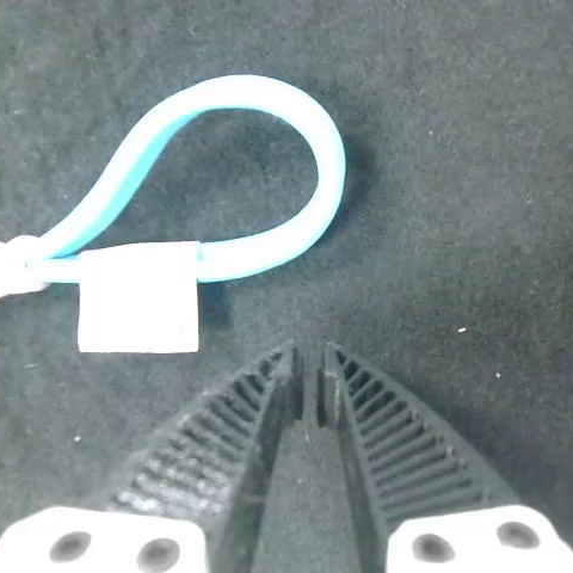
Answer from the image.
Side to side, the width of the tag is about 2.9 cm.
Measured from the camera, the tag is 13.3 cm away.
